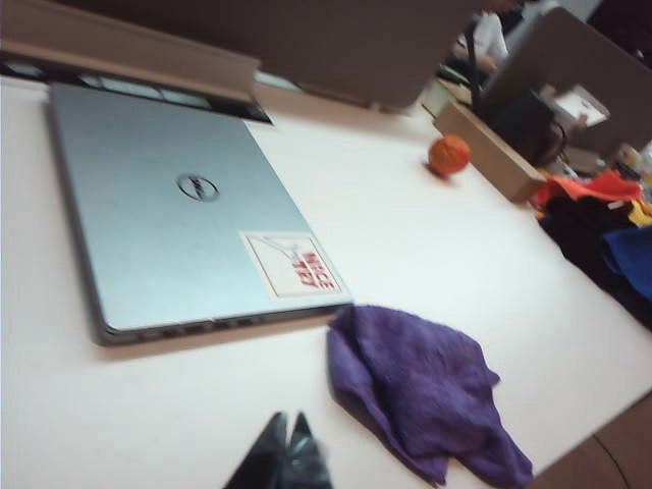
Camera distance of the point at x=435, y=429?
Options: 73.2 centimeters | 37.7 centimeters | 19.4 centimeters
37.7 centimeters
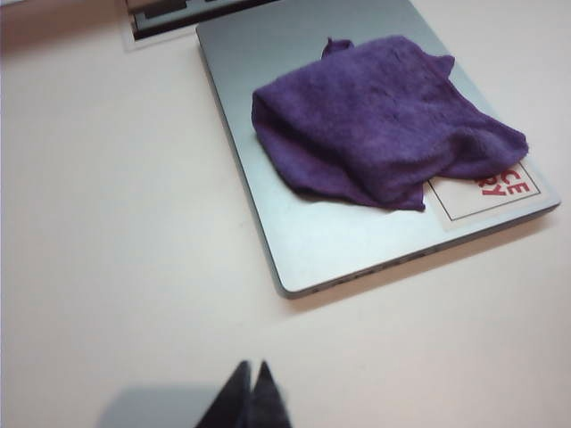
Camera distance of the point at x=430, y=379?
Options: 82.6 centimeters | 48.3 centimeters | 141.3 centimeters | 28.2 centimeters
28.2 centimeters
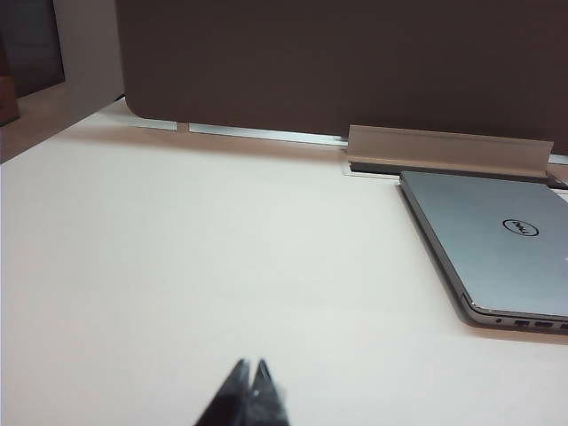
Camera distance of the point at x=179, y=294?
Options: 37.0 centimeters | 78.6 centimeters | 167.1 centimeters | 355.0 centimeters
37.0 centimeters
